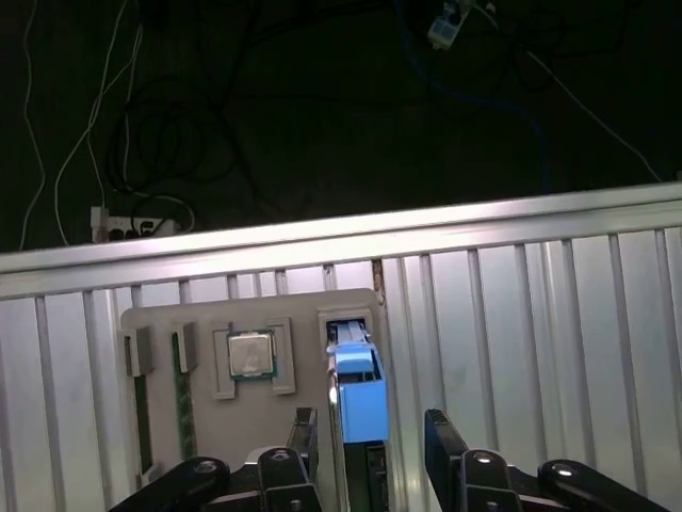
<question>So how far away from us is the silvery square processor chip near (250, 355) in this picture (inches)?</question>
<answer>about 12.8 in</answer>
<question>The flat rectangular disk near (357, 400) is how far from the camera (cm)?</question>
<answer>about 18.7 cm</answer>
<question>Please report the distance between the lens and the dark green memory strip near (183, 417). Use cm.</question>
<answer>about 31.8 cm</answer>
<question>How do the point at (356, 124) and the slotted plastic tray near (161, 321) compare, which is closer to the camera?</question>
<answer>the slotted plastic tray near (161, 321)</answer>
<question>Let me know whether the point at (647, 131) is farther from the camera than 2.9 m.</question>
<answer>no</answer>
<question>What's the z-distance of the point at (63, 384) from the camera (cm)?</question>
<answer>about 34.2 cm</answer>
